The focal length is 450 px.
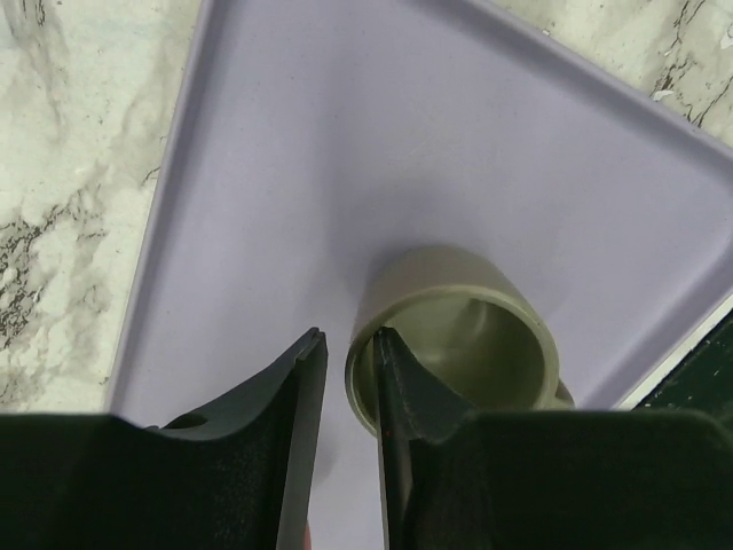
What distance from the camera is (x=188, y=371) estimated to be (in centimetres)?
20.5

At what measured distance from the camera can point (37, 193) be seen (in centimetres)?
16.1

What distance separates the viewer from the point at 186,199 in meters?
0.162

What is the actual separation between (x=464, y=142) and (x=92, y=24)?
124mm

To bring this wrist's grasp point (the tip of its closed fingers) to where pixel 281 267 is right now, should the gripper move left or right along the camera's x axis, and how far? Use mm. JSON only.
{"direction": "left", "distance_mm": 29}

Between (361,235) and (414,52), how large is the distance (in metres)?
0.066

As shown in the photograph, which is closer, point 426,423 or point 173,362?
point 426,423

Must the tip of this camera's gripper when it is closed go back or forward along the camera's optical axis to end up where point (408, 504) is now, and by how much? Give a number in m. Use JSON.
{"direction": "back", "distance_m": 0.089}

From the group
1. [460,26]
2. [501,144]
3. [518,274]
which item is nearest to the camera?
[460,26]

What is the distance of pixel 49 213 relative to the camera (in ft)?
0.544

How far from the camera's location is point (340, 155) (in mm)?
158

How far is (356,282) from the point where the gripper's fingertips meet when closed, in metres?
0.040

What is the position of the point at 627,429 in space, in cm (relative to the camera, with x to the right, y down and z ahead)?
(1.9, 1.1, 3.3)

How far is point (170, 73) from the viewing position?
0.472ft

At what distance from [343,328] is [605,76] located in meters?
0.135

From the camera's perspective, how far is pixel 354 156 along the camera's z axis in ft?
0.520

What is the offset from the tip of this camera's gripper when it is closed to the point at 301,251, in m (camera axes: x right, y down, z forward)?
(-0.020, -0.030, 0.027)

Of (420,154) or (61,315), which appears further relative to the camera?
(61,315)

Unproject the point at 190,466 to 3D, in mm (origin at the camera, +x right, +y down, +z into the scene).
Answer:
(-18, 19, 45)

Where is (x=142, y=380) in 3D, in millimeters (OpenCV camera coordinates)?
(-105, 46, 206)

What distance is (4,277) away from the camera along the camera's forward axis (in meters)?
0.178

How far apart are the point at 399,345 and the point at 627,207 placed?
0.379ft

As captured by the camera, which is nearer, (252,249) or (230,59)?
(230,59)

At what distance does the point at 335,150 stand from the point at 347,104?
0.052 feet

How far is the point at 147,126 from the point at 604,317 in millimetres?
200

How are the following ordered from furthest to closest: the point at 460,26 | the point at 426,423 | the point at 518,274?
the point at 518,274
the point at 460,26
the point at 426,423

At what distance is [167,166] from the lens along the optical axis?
15.5 centimetres
